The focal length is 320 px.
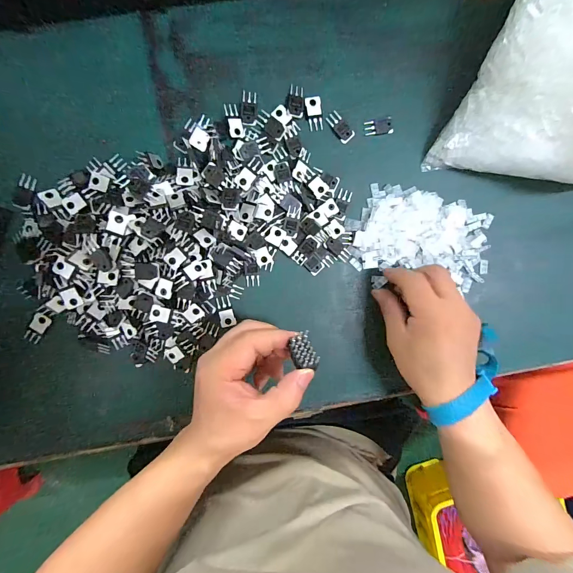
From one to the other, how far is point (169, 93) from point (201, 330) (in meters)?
0.231

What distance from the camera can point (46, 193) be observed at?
303mm

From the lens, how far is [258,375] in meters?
0.297

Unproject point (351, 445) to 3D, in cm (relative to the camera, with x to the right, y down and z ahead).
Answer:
(9.1, 22.3, 43.3)

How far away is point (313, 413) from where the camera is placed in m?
0.346

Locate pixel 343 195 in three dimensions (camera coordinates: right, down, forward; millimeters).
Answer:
(60, -94, 332)

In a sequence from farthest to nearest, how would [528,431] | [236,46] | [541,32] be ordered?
[528,431] > [236,46] > [541,32]

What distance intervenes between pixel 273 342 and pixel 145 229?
14.7 centimetres

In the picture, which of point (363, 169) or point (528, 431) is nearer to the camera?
point (363, 169)

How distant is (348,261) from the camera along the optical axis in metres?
0.338

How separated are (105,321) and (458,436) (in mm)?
346

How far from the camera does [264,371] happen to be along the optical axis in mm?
297

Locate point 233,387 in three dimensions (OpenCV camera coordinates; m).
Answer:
(-0.041, 0.079, 0.245)

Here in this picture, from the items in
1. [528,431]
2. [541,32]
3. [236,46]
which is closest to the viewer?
[541,32]

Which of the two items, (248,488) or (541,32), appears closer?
(541,32)

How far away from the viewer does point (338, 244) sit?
329 mm

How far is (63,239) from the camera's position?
0.289m

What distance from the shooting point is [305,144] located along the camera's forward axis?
32.6 centimetres

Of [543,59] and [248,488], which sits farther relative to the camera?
[248,488]

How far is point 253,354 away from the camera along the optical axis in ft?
0.846

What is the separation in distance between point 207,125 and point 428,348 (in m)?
0.292

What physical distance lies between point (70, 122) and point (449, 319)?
0.391 metres

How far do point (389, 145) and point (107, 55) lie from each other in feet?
0.933
